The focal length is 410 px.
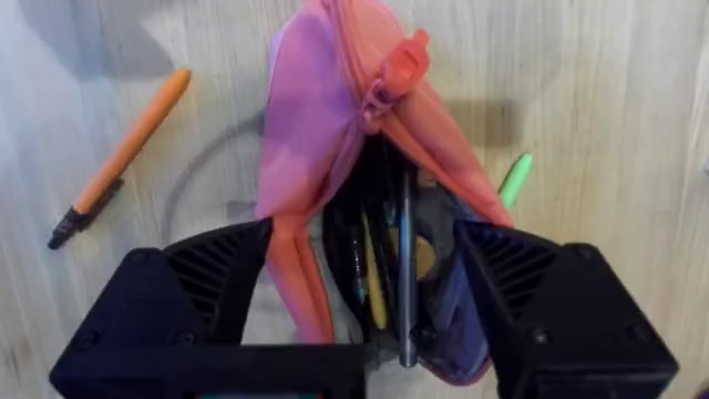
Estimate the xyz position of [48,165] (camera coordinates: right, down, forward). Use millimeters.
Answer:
(-199, -18, 259)

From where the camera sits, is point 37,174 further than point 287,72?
Yes

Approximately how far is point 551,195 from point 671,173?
84 mm

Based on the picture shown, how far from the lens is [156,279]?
0.156m

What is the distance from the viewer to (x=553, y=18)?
0.249 metres

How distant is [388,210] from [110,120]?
18.2 cm

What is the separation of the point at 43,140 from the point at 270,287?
0.171 metres

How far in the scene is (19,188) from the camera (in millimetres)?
262

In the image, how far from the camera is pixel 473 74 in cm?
25.5

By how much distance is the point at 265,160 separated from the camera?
8.07 inches

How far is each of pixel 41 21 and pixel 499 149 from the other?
0.289 metres

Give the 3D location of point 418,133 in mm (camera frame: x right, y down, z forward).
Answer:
(27, -27, 183)

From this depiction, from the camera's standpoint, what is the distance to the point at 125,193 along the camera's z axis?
0.867 feet

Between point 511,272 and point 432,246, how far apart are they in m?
0.089

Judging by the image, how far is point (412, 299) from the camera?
0.237 meters

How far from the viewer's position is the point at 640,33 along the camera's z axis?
0.253 meters

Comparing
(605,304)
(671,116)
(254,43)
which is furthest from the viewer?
(671,116)

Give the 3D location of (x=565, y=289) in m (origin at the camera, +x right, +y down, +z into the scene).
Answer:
(0.072, 0.034, 0.142)

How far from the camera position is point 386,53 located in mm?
187

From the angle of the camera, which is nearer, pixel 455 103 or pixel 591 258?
pixel 591 258

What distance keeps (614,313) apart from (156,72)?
0.262 m

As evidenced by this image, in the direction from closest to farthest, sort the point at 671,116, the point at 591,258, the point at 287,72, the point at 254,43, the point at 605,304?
1. the point at 605,304
2. the point at 591,258
3. the point at 287,72
4. the point at 254,43
5. the point at 671,116
